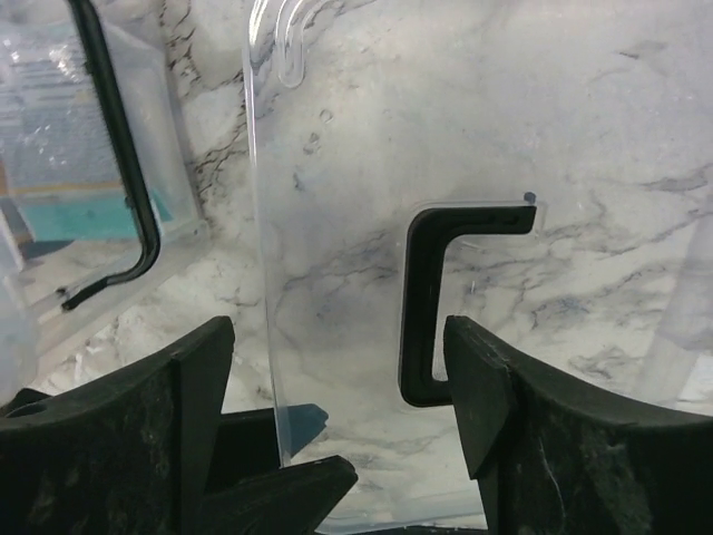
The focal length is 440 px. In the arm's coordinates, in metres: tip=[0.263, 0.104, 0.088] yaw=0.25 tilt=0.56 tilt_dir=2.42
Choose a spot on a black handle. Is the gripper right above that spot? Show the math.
Black handle: pixel (435, 227)
Where the gripper would land: (394, 244)
Offset right in the picture ~ 0.020 m
Offset up in the picture ~ 0.013 m
Picture right, in the arm's axes = (cos(yaw), sin(yaw)) = (cos(0.25), sin(0.25)) = (0.969, 0.247)
Picture up, in the arm's axes = (-sin(yaw), cos(yaw)) = (-0.247, 0.969)
Move = offset right * picture right + offset up * picture up = 0.020 * (0.969, 0.247) + 0.013 * (-0.247, 0.969) = (0.016, 0.018) m
New position = tip + move = (0.263, 0.104) + (0.016, 0.018) = (0.279, 0.122) m
Length of the move = sqrt(0.016**2 + 0.018**2) = 0.024 m
Lined up (within 0.02 m)? 0.024 >= 0.02, so no
